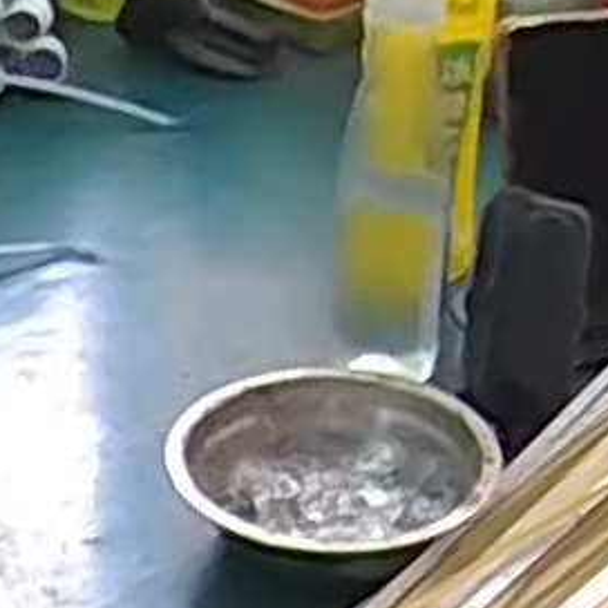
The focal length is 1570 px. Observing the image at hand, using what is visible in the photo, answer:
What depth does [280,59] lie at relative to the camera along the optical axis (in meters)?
1.084

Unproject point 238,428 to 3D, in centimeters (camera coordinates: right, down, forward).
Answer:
(-2.6, 5.0, 64.2)

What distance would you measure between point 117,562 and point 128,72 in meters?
0.559

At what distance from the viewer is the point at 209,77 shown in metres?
1.107

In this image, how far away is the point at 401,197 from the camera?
69.0 centimetres

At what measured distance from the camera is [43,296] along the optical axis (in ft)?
2.651

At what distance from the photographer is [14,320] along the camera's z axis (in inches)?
30.59

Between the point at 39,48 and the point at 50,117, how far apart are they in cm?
4.8

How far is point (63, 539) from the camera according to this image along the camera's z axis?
0.621 metres

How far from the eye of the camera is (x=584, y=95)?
0.712 m

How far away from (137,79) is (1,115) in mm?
143

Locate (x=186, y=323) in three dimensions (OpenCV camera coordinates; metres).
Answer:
(-0.084, 0.014, 1.153)

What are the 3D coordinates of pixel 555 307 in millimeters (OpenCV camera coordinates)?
(110, 1, 682)

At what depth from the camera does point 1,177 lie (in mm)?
994

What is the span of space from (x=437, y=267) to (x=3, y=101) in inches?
15.45

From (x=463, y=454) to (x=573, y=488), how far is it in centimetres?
4.7

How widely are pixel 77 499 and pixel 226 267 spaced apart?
0.508 m

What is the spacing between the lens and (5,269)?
82.7 centimetres
